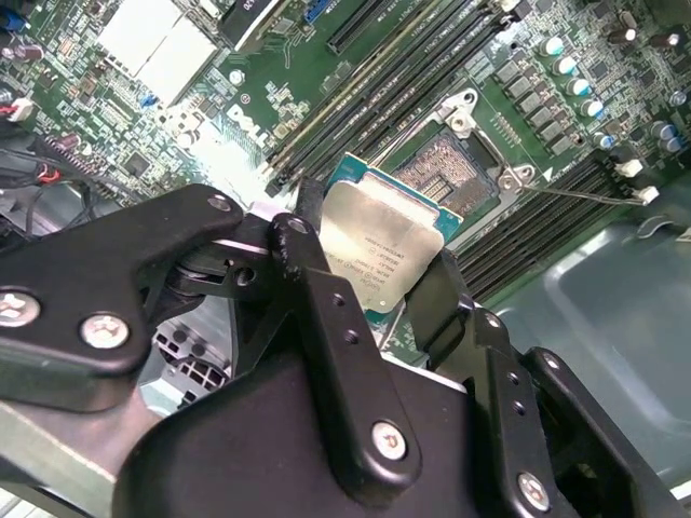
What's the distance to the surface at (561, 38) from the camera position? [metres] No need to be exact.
About 0.22 m.
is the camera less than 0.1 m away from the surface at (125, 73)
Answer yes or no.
No.
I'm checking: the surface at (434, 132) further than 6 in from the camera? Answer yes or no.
Yes.
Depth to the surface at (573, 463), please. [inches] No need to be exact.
It's roughly 4 in from the lens.
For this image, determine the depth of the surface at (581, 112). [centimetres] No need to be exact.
That's 23 cm.
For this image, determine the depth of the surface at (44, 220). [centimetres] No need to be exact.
That's 28 cm.
